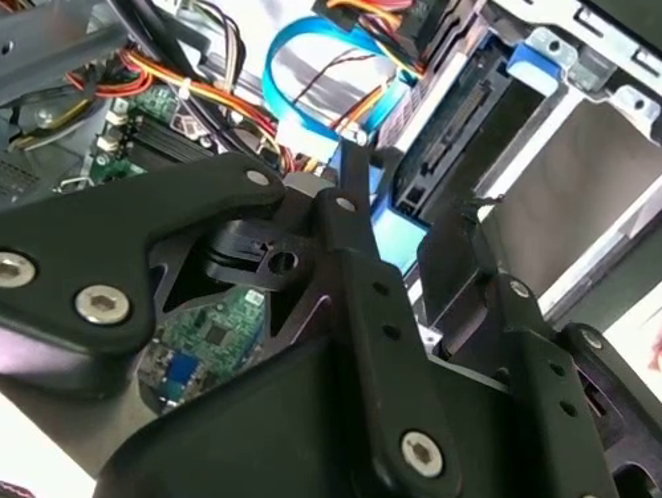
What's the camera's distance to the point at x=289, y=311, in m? 0.113 metres
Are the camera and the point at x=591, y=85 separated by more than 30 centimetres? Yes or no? no
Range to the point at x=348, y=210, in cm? 11.3 centimetres
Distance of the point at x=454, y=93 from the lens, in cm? 18.2 centimetres
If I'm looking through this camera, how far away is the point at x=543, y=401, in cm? 8.3 centimetres
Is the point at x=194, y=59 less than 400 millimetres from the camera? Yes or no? yes
